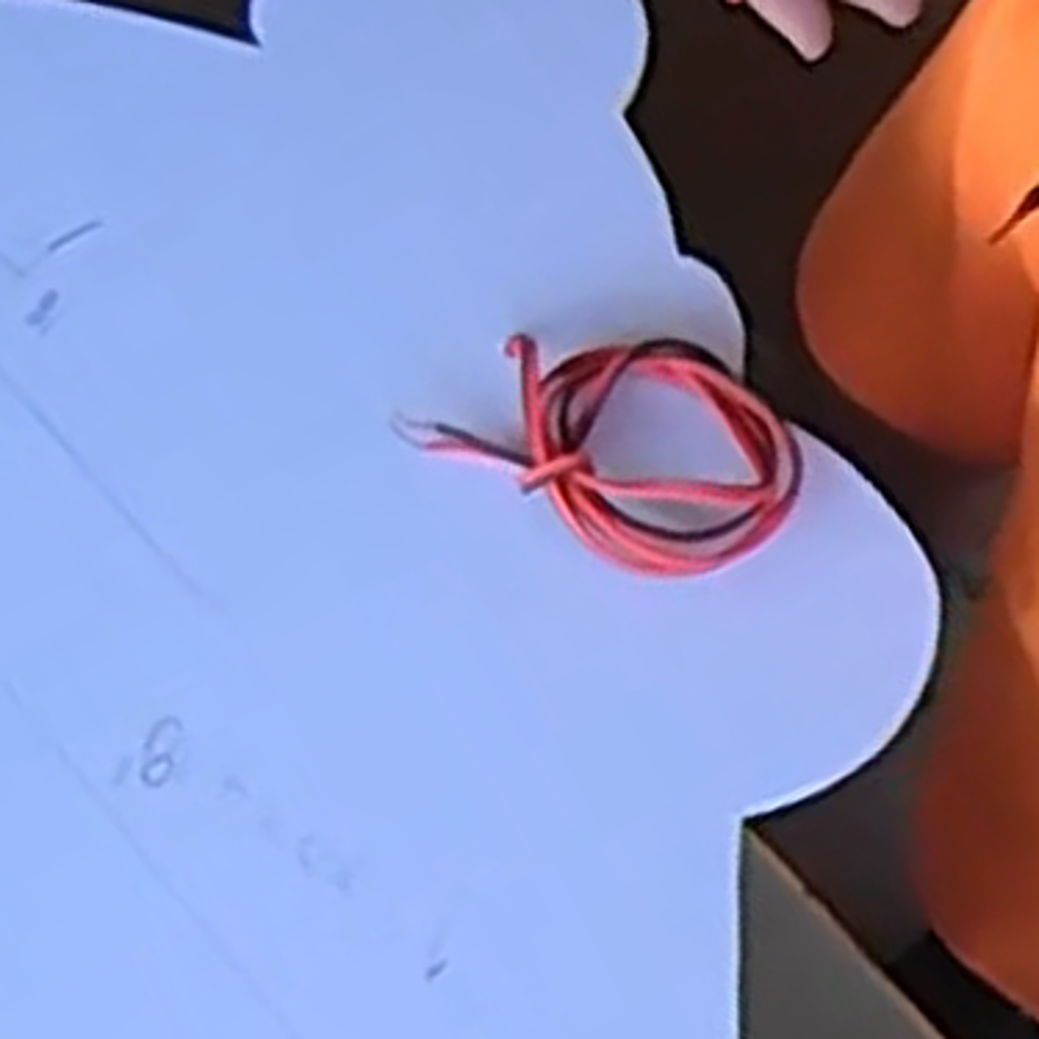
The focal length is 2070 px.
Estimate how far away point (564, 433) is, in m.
0.587
